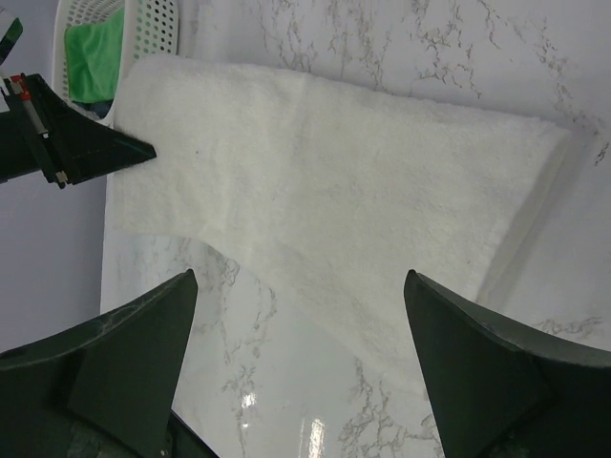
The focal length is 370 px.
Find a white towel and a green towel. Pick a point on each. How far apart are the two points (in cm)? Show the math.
White towel: pixel (336, 188), depth ≈ 32.1 cm
Green towel: pixel (92, 43), depth ≈ 67.4 cm
Offset in the image plane ≈ 51.5 cm
Depth offset = 67.4 − 32.1 = 35.3 cm
Total distance = √(offset in the image plane² + depth offset²) = √(51.5² + 35.3²) = 62.4 cm
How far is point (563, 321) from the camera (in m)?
0.229
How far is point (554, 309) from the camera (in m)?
0.232
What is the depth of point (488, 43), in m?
0.258
